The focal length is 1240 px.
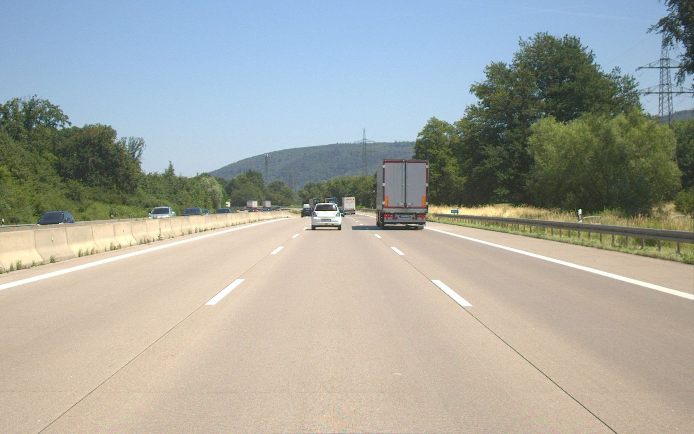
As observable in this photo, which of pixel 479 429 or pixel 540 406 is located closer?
pixel 479 429

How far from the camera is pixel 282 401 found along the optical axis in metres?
9.42

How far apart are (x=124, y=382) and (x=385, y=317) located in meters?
6.27

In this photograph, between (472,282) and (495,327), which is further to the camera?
(472,282)

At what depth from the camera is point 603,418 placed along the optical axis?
878cm

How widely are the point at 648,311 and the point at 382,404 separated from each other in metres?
8.98

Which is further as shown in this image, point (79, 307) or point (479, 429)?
point (79, 307)

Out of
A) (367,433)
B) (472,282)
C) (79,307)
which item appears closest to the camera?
(367,433)

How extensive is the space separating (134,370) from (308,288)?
10.4 metres

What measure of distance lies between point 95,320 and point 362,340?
147 inches

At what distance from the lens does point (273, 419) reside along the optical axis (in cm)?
870

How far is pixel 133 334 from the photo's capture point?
14.1 m

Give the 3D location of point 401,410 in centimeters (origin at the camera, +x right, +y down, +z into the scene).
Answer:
(41, 142, 895)

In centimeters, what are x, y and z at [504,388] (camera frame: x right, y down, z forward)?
(130, 142, 1004)

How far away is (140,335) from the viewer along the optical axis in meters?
13.9

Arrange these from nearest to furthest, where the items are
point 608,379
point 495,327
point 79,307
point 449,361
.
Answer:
1. point 608,379
2. point 449,361
3. point 495,327
4. point 79,307

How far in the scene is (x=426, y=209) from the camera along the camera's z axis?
6889 cm

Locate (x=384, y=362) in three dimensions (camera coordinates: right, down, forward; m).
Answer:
(0.38, 1.40, 11.67)

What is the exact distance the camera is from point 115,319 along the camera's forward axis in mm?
15805

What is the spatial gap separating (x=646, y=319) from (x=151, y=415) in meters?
8.92

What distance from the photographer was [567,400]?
31.2 feet

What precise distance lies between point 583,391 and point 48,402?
418 centimetres

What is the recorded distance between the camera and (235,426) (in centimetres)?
835
